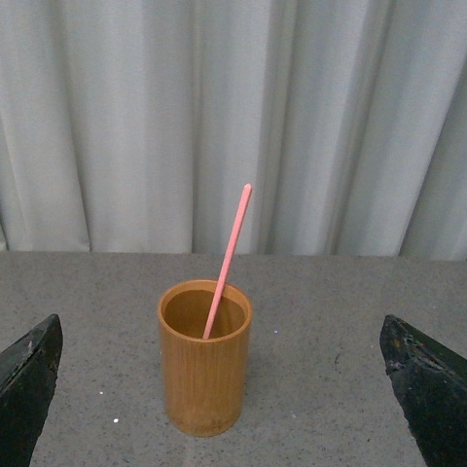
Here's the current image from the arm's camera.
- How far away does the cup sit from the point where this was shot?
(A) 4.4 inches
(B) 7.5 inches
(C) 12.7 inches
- (C) 12.7 inches
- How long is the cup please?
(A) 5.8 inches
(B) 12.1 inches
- (A) 5.8 inches
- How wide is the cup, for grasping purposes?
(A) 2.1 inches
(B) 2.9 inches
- (B) 2.9 inches
